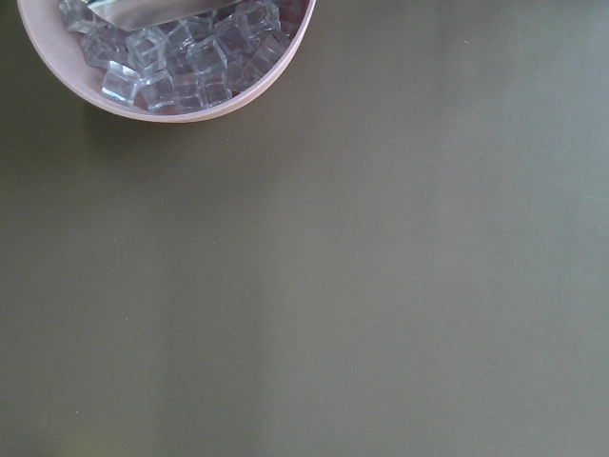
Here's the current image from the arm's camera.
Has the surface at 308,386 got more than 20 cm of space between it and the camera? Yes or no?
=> Yes
